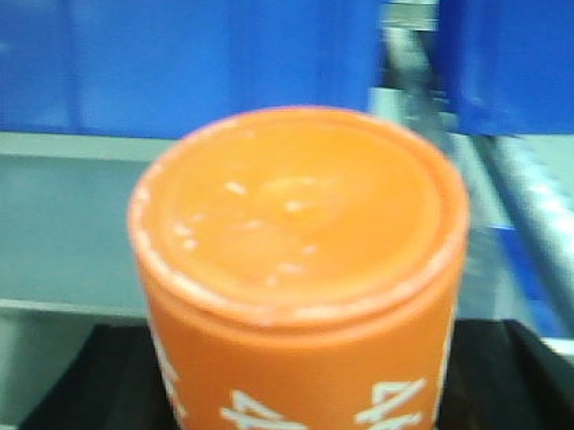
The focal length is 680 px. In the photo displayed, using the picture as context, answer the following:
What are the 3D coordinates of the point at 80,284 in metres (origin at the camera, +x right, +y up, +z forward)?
(-0.104, -0.035, 0.351)

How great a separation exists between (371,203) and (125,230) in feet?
1.09

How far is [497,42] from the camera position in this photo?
0.60m

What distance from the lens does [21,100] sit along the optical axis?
52.5 centimetres

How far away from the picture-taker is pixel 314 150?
9.8cm

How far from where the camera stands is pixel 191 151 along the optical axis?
9.8 cm

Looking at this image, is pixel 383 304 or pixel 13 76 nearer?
pixel 383 304

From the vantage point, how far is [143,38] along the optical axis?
1.630 ft

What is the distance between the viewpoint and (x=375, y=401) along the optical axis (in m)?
0.08

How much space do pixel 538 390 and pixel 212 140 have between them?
57 millimetres

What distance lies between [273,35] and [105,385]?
422 mm

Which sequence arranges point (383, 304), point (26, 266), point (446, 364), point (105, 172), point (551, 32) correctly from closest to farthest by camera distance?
point (383, 304) < point (446, 364) < point (26, 266) < point (105, 172) < point (551, 32)

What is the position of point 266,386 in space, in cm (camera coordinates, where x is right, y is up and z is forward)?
(-0.2, -1.9, 7.8)

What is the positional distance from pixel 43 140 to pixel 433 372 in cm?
49.3

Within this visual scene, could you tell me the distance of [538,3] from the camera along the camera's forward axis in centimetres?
58.3

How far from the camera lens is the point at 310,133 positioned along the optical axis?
0.10 m

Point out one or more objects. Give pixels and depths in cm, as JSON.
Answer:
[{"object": "flat silver tray", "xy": [7, 219], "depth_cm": 42.4}, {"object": "orange capacitor", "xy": [298, 219], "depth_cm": 8.7}]

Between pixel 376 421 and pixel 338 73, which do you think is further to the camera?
pixel 338 73
